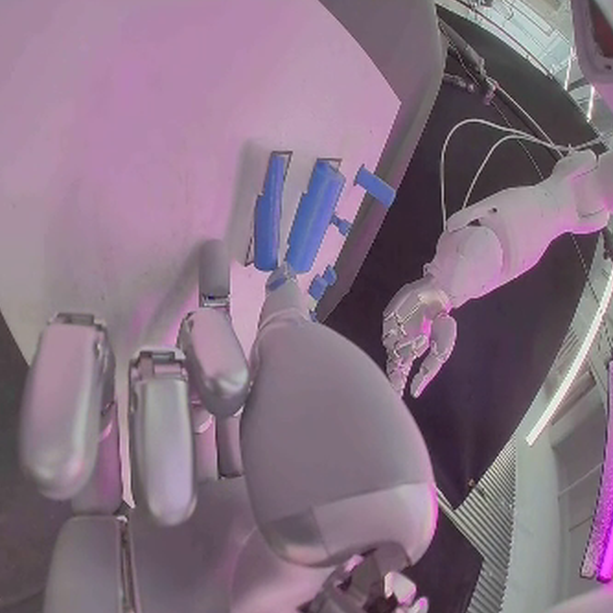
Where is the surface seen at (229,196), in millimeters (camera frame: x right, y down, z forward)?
(-36, -44, 114)

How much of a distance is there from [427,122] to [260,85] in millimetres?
721

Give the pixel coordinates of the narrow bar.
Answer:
(271, 207)

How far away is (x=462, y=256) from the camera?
0.371 meters

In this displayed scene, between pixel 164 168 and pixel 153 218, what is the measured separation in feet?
0.053

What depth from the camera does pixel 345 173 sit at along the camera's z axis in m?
0.234

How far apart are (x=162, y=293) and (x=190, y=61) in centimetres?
8.2

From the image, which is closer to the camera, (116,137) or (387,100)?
(116,137)

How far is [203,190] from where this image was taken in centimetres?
9.8

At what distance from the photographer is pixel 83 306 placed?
0.219 ft

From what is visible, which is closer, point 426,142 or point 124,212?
point 124,212

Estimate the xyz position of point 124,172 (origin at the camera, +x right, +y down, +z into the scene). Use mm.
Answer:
(-57, -37, 62)

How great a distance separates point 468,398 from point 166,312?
1.118 metres

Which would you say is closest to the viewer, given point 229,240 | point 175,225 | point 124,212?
point 124,212

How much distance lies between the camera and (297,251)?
6.65 inches

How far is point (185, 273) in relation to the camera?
0.369ft

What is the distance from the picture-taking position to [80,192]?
51 millimetres

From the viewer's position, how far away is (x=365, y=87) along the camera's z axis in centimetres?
18.4
